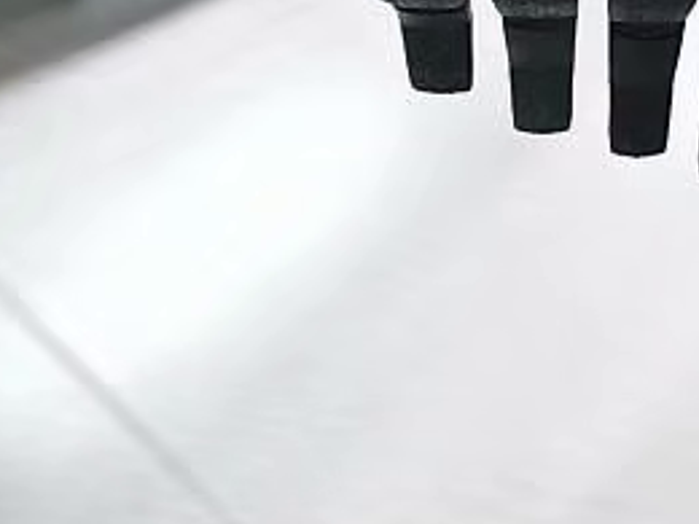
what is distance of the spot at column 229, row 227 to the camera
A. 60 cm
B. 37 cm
A.
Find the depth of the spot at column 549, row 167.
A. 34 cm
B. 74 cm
B.
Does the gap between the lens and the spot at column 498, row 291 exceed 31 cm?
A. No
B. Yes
B.
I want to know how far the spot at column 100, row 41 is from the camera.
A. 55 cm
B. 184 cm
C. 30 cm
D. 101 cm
A.
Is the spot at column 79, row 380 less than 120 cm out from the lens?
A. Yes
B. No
A.
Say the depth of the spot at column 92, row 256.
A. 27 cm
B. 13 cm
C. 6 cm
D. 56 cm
D.
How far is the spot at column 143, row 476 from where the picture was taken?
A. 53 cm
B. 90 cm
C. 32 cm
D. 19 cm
A.
